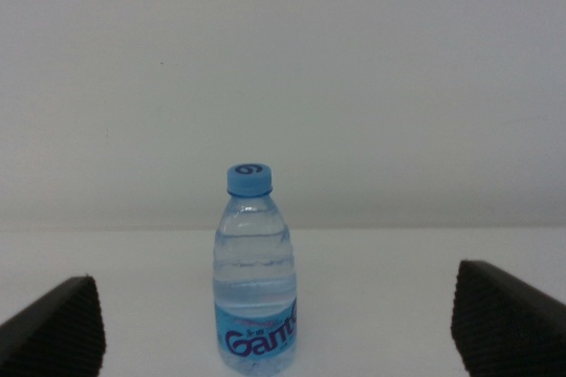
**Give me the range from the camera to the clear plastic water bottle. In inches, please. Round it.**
13 inches.

